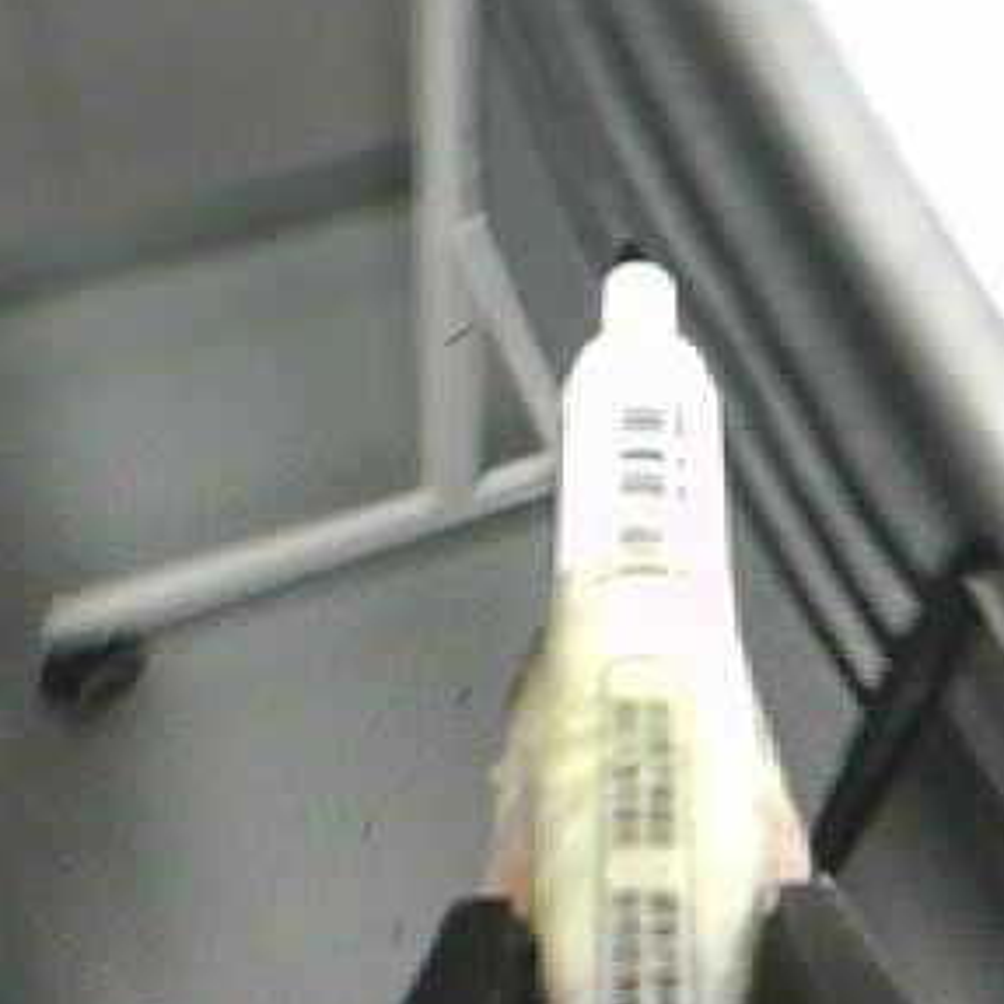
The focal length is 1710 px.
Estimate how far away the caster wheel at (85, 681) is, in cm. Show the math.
Physical size ≈ 7.0 cm
Edges: (39, 690), (142, 671)
Size in the image = √((142 − 39)² + (690 − 671)²) = 105 px
Distance from the camera = focal length × physical size ÷ size in the image = 1710 × 7.0 ÷ 105 = 114.0 cm
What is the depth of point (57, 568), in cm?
123.3
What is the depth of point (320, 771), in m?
1.18
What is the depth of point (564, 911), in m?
0.11
